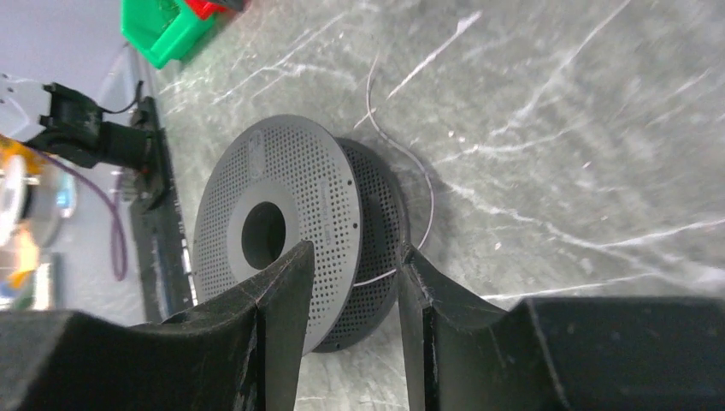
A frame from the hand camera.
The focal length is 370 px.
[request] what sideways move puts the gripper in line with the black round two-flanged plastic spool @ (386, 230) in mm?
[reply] Right: 19 mm.
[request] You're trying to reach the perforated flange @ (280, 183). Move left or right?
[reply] Left.
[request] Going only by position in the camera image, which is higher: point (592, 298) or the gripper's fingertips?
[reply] The gripper's fingertips.
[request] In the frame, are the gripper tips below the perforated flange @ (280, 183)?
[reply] Yes.
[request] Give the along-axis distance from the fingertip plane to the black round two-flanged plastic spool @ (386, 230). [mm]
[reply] Roughly 99 mm.
